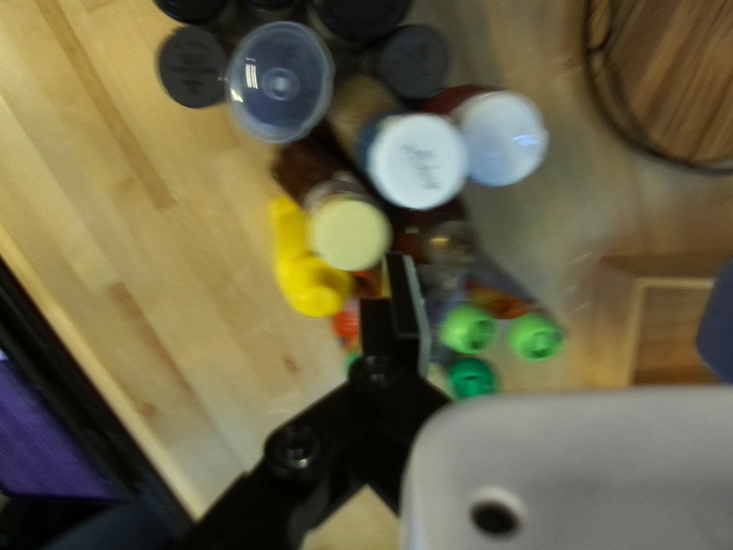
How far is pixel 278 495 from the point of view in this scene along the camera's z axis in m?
0.096

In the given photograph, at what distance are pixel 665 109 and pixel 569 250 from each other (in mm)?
138

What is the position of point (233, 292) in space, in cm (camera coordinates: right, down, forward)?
(-11.5, 1.5, 45.9)

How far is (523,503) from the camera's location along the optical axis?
0.074m

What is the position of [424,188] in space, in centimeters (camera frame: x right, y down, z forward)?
(2.5, -3.8, 23.7)

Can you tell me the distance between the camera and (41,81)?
38.1 centimetres

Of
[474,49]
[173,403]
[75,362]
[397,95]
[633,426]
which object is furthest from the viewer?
[173,403]

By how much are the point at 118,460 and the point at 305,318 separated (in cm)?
22.2

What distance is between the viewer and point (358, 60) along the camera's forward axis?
1.057ft

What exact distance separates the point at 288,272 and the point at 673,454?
0.265 meters

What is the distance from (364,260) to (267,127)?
101mm

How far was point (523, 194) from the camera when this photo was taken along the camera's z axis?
47.3cm

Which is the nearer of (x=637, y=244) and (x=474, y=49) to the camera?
(x=474, y=49)

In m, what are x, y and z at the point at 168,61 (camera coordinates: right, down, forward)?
(-0.110, -0.118, 0.290)

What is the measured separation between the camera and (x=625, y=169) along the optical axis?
1.581 feet

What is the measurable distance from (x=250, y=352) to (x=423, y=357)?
14.92 inches

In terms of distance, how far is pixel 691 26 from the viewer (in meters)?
0.421

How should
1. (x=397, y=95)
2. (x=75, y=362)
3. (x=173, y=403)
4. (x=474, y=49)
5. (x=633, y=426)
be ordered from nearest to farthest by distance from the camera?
(x=633, y=426), (x=397, y=95), (x=474, y=49), (x=75, y=362), (x=173, y=403)

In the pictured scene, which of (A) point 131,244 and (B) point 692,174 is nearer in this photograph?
(A) point 131,244

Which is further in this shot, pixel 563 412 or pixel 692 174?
pixel 692 174

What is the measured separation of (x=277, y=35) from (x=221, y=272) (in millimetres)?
227

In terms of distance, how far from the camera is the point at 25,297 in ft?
1.410

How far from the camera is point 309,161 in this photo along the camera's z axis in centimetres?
30.3
